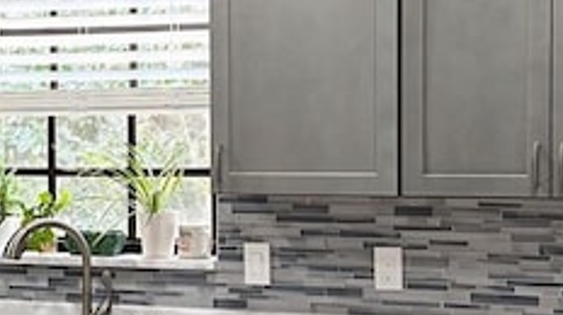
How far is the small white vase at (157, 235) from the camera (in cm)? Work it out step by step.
Edge pixels: (160, 210), (160, 260)
True size ≈ 15.2 cm
Apparent size = 260 - 210 = 50 px
Focal length ≈ 1470 px
Distance from the camera = focal length × true size / apparent size = 1470 × 15.2 / 50 = 446.9 cm
